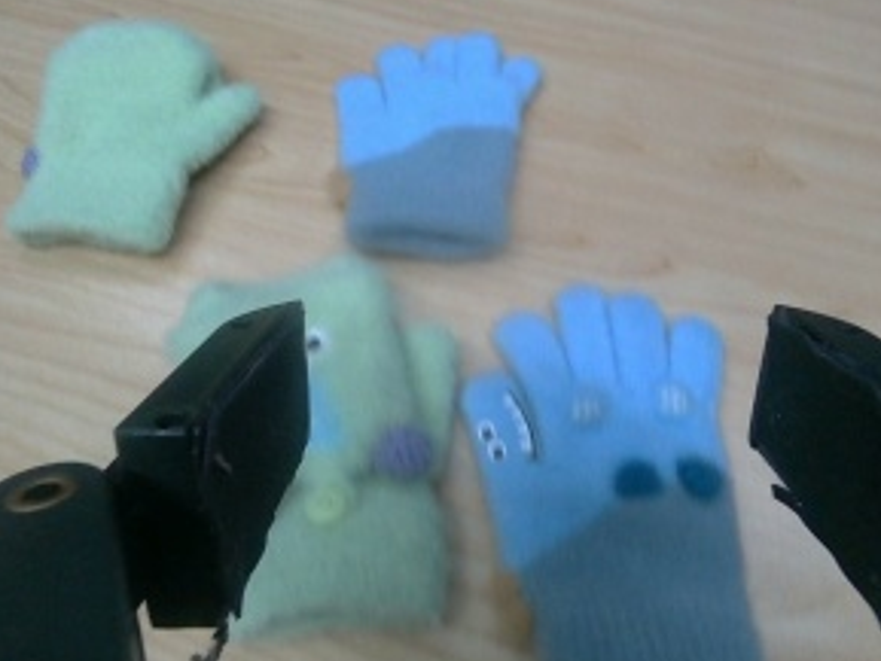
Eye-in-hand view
**Question:** Does the plain green mitten stretch wider than 3 centimetres? (yes/no)
**Answer:** yes

**Question:** Can you tell how far the plain green mitten is from the camera?
**Answer:** ~25.0 centimetres

